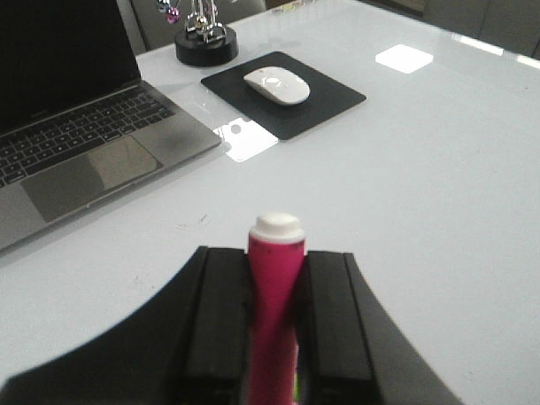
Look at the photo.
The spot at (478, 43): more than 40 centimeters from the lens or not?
Yes.

